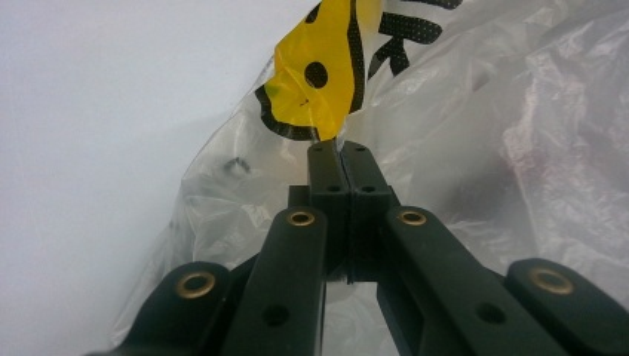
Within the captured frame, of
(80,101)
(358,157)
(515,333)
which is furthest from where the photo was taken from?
(80,101)

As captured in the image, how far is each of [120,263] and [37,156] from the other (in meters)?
0.078

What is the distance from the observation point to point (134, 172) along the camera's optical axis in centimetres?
17.4

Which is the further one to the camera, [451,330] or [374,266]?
[374,266]

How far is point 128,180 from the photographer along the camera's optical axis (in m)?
0.171

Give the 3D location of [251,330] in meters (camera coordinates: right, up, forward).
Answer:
(-0.009, -0.023, 0.049)

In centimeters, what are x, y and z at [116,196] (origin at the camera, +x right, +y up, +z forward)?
(-10.1, -1.0, 16.3)

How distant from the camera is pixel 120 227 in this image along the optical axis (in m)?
0.155

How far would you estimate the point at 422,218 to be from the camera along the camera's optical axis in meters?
0.077

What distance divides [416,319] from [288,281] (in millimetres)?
26

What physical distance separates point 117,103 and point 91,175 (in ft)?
0.188

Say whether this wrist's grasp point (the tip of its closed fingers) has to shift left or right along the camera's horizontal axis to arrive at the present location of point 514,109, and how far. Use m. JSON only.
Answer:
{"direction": "right", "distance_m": 0.110}

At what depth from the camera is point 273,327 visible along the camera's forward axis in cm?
5.3

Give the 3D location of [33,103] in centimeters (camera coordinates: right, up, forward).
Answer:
(-16.3, 4.3, 18.6)

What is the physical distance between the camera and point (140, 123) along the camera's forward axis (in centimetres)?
19.5

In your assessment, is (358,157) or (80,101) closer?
(358,157)

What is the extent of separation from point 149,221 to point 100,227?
2.1 cm

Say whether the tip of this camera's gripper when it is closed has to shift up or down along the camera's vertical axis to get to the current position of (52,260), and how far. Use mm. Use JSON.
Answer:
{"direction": "down", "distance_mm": 30}

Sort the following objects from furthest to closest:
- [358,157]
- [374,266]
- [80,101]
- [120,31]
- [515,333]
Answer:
[120,31]
[80,101]
[358,157]
[374,266]
[515,333]

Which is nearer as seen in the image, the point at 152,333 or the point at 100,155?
the point at 152,333

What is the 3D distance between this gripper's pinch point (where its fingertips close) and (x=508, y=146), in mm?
134

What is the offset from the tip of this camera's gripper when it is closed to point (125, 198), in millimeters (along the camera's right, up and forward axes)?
(-107, -4, 52)

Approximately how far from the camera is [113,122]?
7.50 inches

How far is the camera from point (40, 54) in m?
0.210

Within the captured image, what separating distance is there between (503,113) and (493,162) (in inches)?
1.18

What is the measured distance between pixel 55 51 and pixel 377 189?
24.7 cm

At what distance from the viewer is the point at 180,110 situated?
0.685 ft
